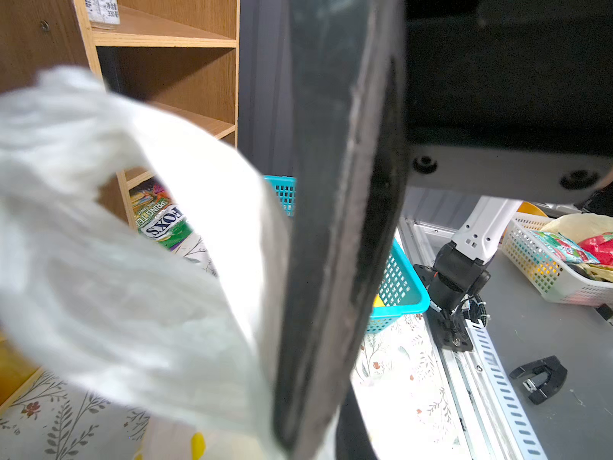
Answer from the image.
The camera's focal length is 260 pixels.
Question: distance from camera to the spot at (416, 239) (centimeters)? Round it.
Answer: 69 cm.

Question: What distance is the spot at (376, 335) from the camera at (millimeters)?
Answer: 438 mm.

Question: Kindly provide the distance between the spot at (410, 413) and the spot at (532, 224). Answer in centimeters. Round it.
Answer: 69 cm.

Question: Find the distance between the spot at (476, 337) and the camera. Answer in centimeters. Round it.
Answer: 47 cm.

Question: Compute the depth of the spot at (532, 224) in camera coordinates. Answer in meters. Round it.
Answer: 0.71 m.

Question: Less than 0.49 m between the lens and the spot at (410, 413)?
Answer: Yes.

